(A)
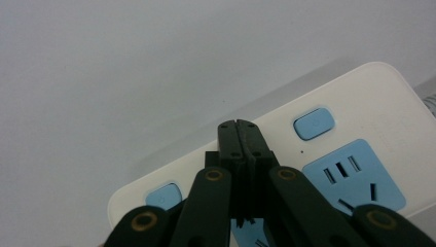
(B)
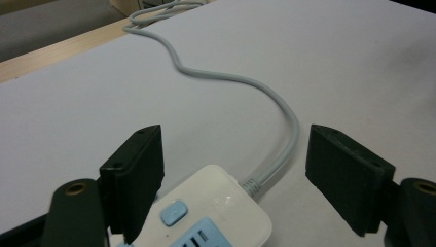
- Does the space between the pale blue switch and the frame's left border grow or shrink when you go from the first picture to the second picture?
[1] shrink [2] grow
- 1
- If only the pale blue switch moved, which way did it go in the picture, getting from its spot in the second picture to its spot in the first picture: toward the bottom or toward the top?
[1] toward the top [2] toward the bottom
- 1
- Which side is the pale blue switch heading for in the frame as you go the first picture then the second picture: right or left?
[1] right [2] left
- 2
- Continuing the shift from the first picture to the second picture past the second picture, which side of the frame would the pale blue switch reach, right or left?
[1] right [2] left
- 2
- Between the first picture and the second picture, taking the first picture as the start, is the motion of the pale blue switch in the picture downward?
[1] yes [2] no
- 1
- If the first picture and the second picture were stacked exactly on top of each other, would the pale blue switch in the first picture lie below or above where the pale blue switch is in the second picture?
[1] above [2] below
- 1
